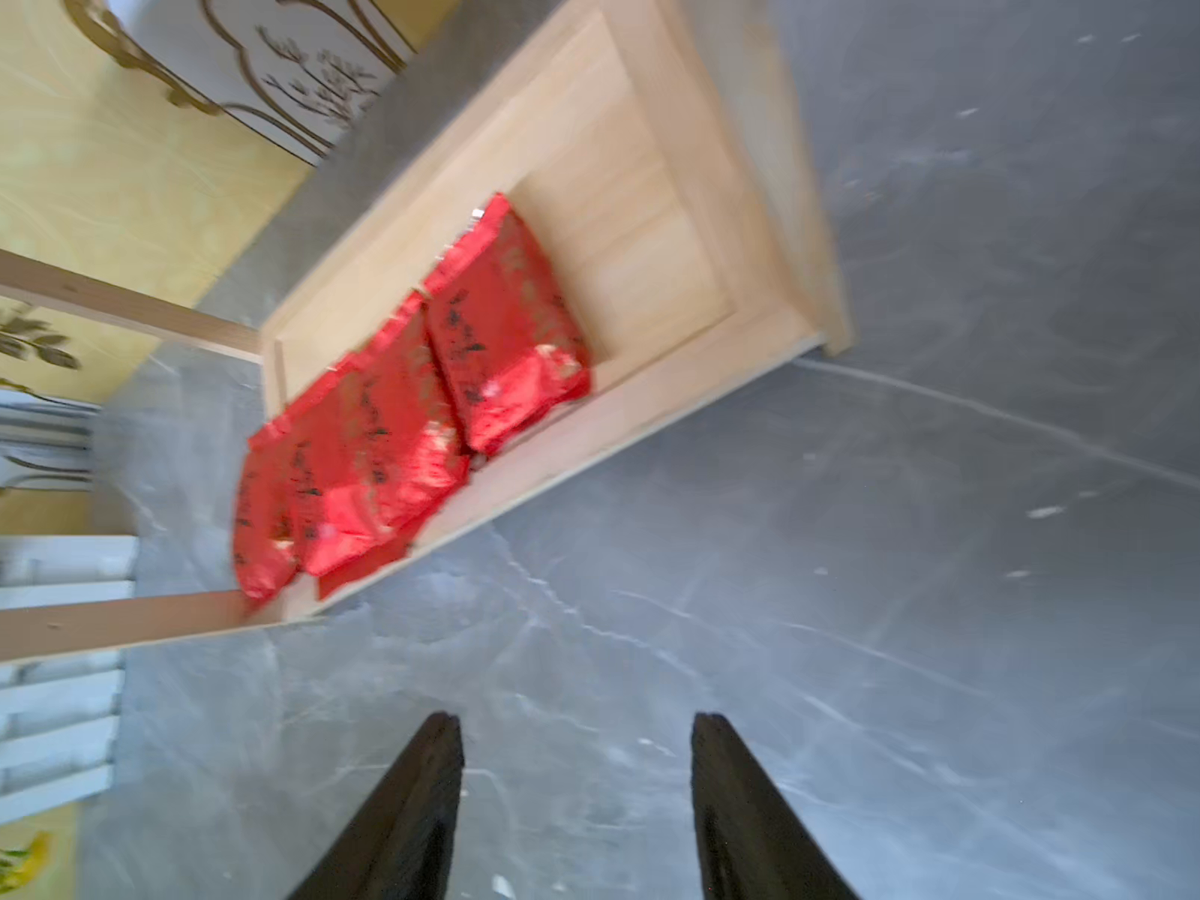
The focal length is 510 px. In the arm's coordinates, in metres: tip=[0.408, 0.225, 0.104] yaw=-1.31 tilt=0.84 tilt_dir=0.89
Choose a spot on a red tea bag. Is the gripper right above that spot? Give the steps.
Red tea bag: at (508, 345)
Going straight down, the gripper lands at: (726, 654)
Gap right in the picture ~ -0.060 m
Gap up in the picture ~ 0.103 m
Picture right, in the arm's axes = (cos(yaw), sin(yaw)) = (cos(-1.31), sin(-1.31)) = (0.258, -0.966)
Picture up, in the arm's axes = (-sin(yaw), cos(yaw)) = (0.966, 0.258)
Move = gap right * picture right + gap up * picture up = -0.060 * (0.258, -0.966) + 0.103 * (0.966, 0.258) = (0.084, 0.085) m
Target = tip + move = (0.408, 0.225) + (0.084, 0.085) = (0.492, 0.310) m
Distance to move = sqrt(0.084**2 + 0.085**2) = 0.120 m
Lined up (within 0.02 m)? 0.120 >= 0.02, so no
